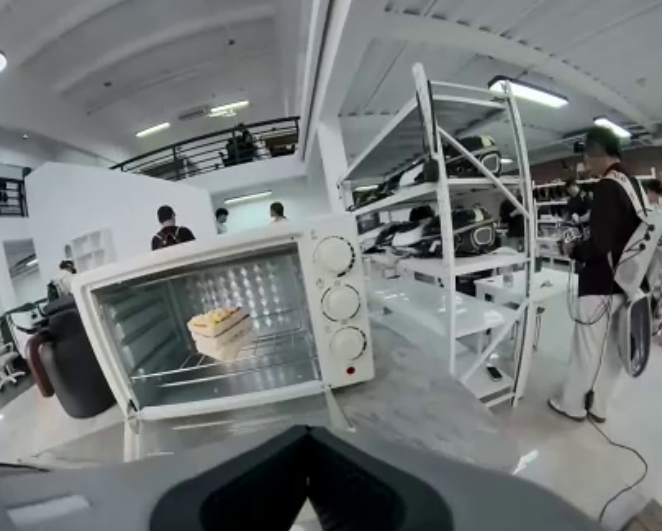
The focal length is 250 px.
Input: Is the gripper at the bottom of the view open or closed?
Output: It looks closed.
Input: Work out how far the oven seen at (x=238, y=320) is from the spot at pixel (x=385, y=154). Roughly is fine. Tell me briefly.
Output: 2.0 meters
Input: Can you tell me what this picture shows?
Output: A gripper faces a white toaster oven with a slice of cake on its rack, in a bright workshop with people and a metal shelving unit in the background.
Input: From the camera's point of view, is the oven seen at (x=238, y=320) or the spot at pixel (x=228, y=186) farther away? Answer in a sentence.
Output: The farther one is the spot at pixel (x=228, y=186).
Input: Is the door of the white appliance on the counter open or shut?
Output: The door is open, folded down at the front.
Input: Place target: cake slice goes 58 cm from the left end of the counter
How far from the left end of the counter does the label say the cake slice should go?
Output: The label says it should go 58 cm from the left end of the counter.
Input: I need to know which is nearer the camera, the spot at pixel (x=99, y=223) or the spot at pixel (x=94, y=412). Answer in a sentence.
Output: It's the spot at pixel (x=94, y=412).
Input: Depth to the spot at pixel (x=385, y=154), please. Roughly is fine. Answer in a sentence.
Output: The depth is 2.0 meters.
